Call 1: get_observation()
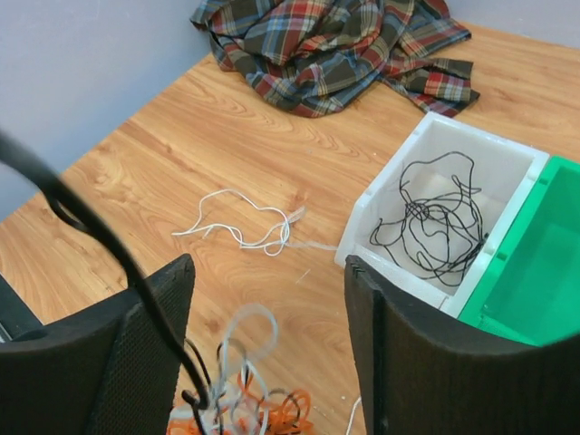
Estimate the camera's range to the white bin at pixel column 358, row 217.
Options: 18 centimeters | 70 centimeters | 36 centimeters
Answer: 36 centimeters
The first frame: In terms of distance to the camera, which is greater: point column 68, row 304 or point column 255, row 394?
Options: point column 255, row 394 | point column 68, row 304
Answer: point column 68, row 304
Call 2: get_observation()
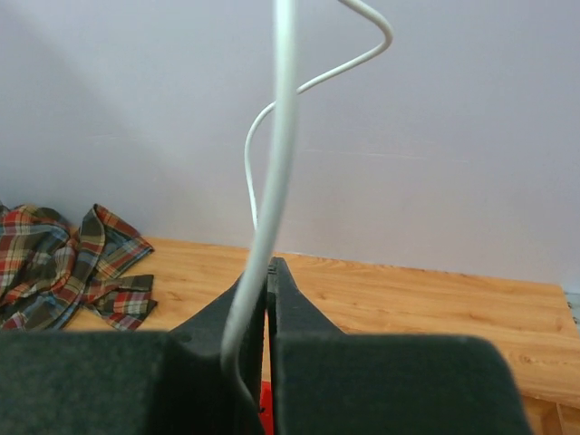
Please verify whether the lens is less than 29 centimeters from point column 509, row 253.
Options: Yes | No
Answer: No
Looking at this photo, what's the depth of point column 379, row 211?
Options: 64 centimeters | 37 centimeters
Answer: 64 centimeters
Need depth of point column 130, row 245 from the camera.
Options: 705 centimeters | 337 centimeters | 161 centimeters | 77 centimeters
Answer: 77 centimeters
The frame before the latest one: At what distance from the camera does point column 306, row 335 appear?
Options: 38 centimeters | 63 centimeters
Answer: 38 centimeters
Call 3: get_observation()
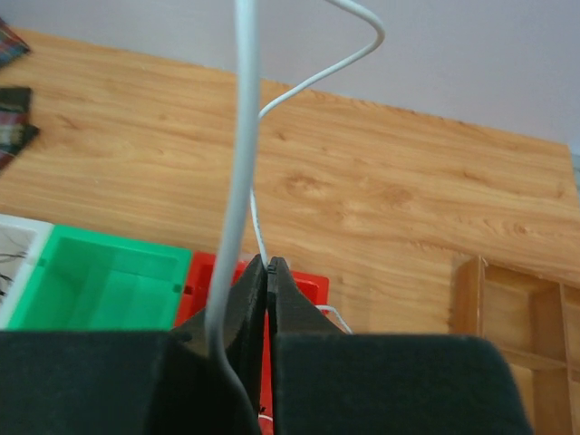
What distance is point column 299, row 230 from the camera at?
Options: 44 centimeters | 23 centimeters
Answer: 44 centimeters
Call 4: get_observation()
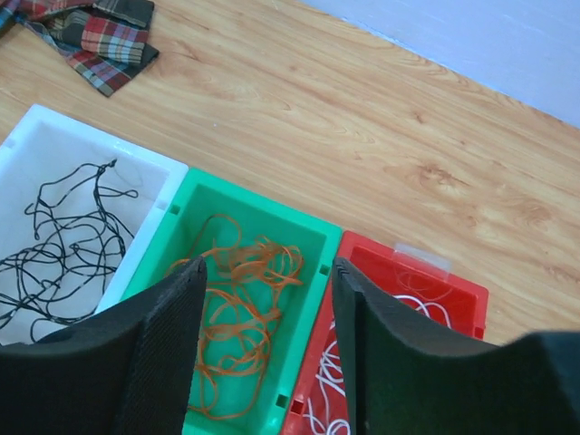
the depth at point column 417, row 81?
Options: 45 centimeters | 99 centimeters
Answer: 45 centimeters
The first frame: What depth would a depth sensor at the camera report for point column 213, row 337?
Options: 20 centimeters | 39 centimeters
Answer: 39 centimeters
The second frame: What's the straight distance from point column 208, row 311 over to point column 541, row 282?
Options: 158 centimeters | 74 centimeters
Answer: 74 centimeters
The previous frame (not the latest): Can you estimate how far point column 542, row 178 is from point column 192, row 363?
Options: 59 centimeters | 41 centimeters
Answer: 59 centimeters
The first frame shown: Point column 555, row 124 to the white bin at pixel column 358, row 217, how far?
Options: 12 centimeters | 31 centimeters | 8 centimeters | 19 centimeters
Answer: 31 centimeters
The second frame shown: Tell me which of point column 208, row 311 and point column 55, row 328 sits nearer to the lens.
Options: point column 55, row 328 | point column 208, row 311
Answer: point column 208, row 311
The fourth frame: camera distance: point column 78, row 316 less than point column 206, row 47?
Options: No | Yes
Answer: Yes
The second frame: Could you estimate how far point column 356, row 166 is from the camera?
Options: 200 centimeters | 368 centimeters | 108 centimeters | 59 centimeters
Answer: 59 centimeters
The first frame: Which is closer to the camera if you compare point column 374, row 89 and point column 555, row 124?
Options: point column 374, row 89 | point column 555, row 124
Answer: point column 555, row 124
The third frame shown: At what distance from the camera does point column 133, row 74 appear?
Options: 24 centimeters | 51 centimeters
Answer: 51 centimeters
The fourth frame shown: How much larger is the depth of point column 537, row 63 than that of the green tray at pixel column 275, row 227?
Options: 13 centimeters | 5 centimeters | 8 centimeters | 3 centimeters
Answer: 13 centimeters
